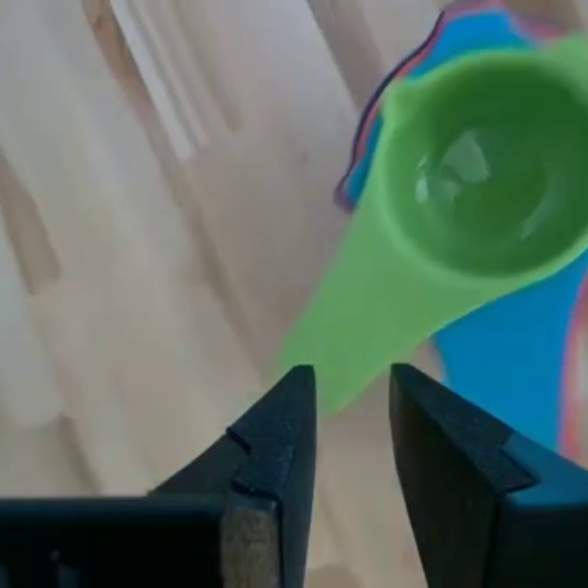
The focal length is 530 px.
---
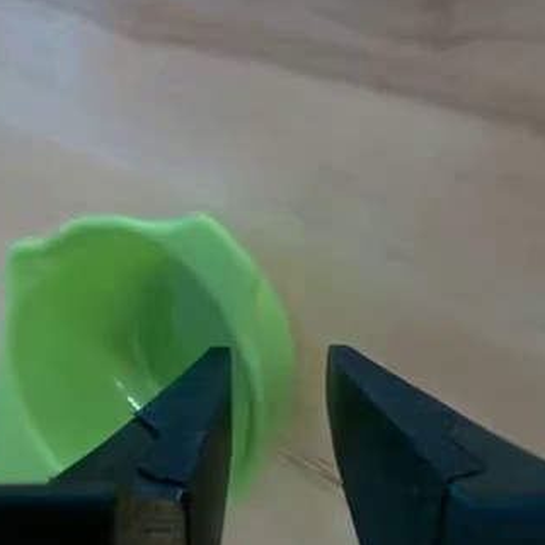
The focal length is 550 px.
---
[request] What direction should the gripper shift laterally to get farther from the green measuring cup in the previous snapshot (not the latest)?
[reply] Left
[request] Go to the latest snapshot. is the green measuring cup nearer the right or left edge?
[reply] Left
